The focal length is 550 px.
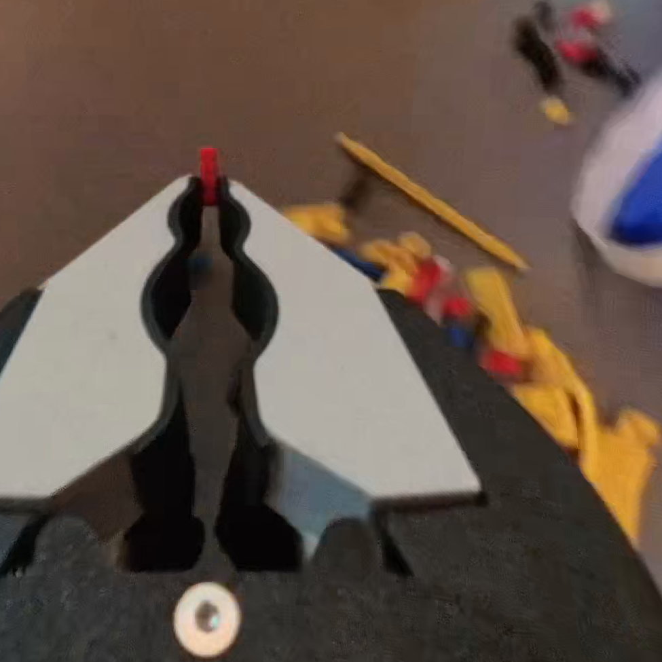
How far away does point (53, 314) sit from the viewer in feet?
0.273

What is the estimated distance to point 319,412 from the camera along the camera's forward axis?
77 mm

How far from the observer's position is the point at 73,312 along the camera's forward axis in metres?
0.084

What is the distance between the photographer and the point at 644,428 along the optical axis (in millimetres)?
227

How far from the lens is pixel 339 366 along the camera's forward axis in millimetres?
84

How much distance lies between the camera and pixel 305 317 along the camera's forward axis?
9.1cm

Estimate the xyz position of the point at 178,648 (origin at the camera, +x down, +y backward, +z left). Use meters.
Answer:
(0.027, -0.051, 0.014)

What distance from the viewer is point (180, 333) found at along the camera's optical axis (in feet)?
0.514

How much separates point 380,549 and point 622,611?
2.3 centimetres

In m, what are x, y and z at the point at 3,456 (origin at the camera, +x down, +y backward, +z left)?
(0.015, -0.064, 0.041)

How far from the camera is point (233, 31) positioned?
0.174 meters

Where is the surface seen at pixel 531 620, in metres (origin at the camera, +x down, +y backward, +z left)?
(0.027, -0.063, -0.018)

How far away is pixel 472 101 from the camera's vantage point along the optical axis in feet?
0.744
